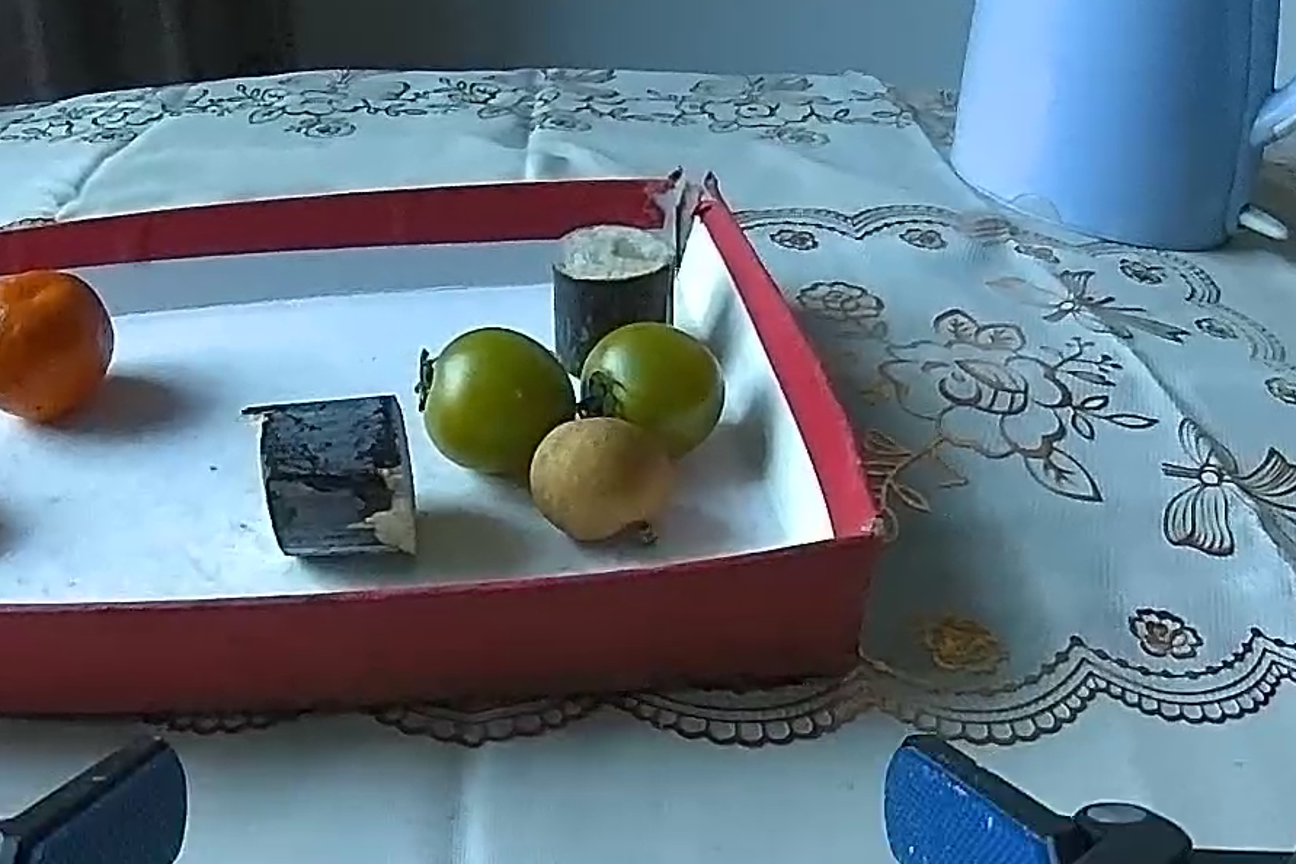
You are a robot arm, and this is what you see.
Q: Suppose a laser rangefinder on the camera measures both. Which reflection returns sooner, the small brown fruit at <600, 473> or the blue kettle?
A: The small brown fruit.
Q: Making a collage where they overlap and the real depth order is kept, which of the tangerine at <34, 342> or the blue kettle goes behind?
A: The blue kettle.
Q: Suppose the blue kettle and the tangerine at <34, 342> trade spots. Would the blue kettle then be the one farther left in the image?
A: Yes.
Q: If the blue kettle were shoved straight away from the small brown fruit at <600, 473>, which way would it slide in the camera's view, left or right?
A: Right.
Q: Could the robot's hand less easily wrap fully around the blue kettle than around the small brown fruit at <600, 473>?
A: Yes.
